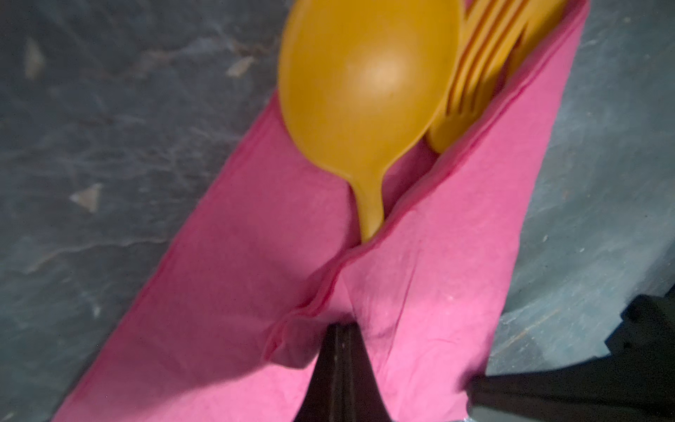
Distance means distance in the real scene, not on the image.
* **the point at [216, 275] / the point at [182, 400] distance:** 48 mm.
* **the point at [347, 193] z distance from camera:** 69 mm.
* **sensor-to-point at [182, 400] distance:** 78 mm.
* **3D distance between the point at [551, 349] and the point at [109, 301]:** 315 mm.
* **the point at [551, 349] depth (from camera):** 218 mm.
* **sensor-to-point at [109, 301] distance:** 60 mm.
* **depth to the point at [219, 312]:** 70 mm.
